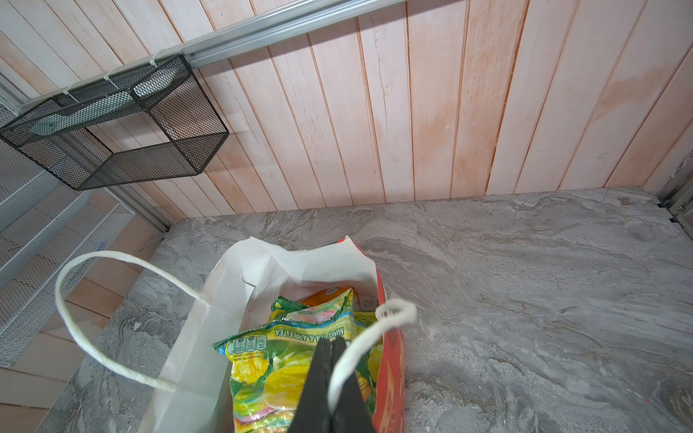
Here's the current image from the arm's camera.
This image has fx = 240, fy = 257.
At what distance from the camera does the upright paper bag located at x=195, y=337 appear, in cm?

That's 21.5cm.

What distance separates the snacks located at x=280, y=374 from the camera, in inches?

Around 7.3in.

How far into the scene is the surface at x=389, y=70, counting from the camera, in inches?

The camera is 14.7in from the surface at x=389, y=70.

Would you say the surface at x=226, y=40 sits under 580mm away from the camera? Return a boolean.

True

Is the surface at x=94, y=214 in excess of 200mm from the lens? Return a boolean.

True

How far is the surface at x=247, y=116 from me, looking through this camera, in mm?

About 475mm from the camera.

